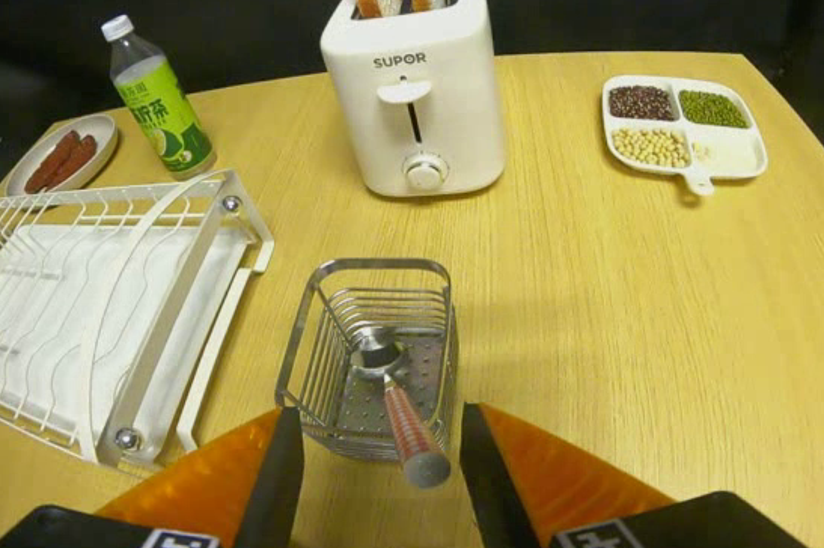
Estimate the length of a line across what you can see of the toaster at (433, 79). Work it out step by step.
True span ~ 11.2 cm
Edge pixels: (336, 94), (495, 70)
Span in the image = sqrt((495 - 336)**2 + (94 - 70)**2) = 161 px
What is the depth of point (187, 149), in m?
0.469
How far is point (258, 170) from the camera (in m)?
0.478
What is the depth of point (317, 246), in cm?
38.5
